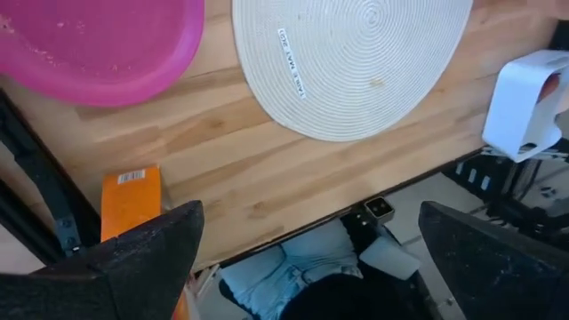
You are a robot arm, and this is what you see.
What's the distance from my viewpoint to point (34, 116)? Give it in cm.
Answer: Point (34, 116) sits about 29.0cm away.
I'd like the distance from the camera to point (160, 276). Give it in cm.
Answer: 7.8cm, roughly.
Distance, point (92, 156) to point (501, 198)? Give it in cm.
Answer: It's about 95.9cm.
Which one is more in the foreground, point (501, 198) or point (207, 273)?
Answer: Point (207, 273) is the nearer one.
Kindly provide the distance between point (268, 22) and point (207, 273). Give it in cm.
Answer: Looks like 40.7cm.
